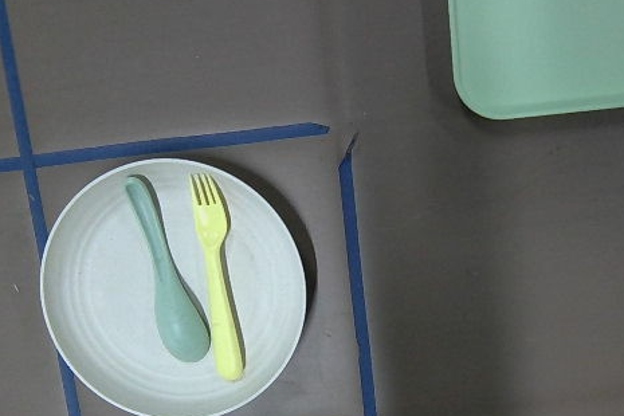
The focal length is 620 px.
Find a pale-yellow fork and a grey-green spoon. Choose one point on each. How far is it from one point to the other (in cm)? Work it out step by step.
Pale-yellow fork: pixel (219, 290), depth ≈ 47.4 cm
Grey-green spoon: pixel (167, 282), depth ≈ 47.8 cm
Difference across the image ≈ 4.1 cm
Depth difference = 47.8 - 47.4 = 0.4 cm
Distance = √(difference across the image² + depth difference²) = √(4.1² + 0.4²) = 4.1 cm
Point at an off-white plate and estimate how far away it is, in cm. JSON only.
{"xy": [102, 301], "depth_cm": 48.7}
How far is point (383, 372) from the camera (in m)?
0.496
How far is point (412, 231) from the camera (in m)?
0.478
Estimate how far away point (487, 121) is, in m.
0.464
